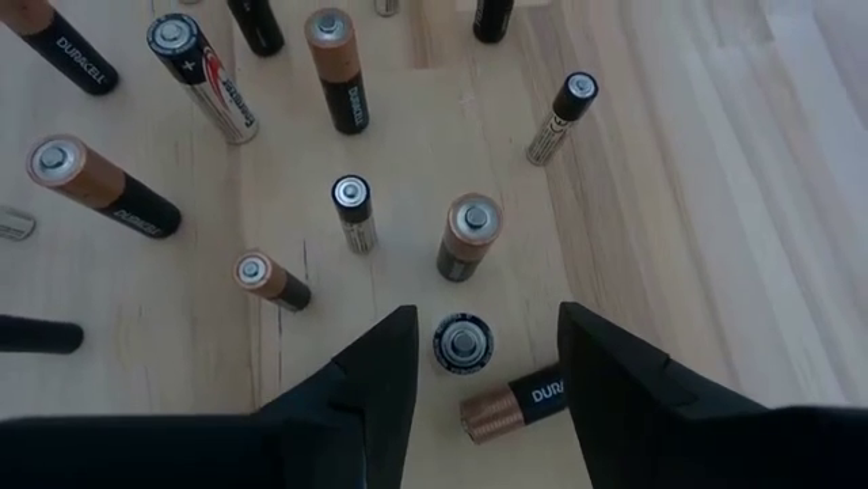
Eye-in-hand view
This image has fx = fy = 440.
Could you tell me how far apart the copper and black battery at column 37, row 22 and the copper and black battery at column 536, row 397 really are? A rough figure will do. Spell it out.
Nineteen centimetres.
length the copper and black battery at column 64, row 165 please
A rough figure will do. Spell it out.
Five centimetres.
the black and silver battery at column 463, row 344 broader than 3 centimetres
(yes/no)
No.
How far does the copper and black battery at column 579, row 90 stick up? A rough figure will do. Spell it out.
Four centimetres.
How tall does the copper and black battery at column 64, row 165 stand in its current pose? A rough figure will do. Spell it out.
Five centimetres.
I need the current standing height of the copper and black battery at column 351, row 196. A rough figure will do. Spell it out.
Four centimetres.
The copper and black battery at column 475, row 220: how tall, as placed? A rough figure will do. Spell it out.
Five centimetres.
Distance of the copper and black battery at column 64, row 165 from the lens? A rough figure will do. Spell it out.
Eleven centimetres.
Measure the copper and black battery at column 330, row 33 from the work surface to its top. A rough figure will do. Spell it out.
Five centimetres.
